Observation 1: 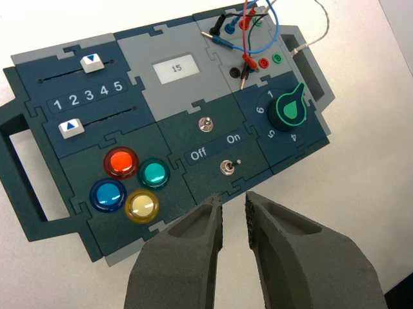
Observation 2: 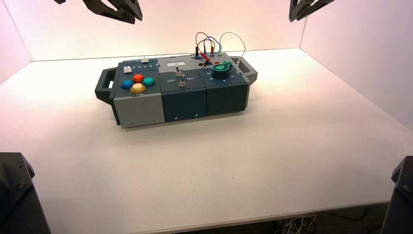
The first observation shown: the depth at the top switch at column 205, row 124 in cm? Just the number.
31.4
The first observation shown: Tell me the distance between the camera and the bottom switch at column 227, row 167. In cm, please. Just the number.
31.0
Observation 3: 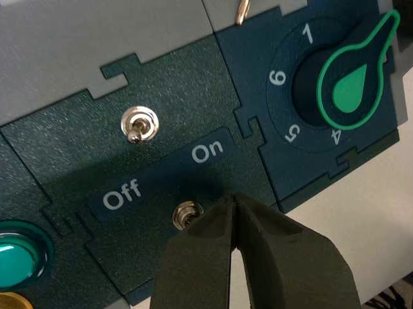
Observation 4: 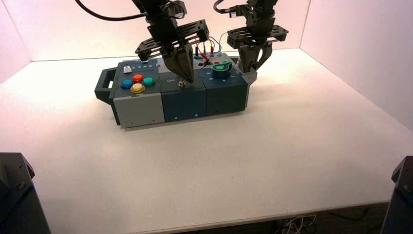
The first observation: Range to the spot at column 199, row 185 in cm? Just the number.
29.8
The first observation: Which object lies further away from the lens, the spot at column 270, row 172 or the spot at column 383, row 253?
spot at column 383, row 253
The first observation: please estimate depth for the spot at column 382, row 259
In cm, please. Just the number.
45.4
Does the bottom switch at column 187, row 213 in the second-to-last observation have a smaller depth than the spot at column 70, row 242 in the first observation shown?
yes
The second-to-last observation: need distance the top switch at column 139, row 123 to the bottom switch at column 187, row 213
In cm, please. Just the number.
5.2
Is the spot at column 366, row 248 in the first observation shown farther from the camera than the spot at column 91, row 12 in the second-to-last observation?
yes
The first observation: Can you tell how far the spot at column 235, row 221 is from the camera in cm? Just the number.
39.4
